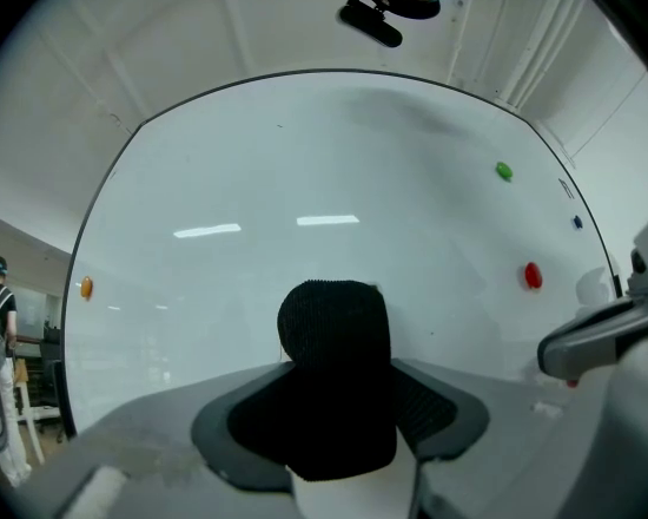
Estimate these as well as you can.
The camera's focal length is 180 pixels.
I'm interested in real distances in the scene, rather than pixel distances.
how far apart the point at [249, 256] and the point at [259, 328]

5.8 centimeters

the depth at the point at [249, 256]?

14.0 centimeters

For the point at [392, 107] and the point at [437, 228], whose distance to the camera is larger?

the point at [392, 107]

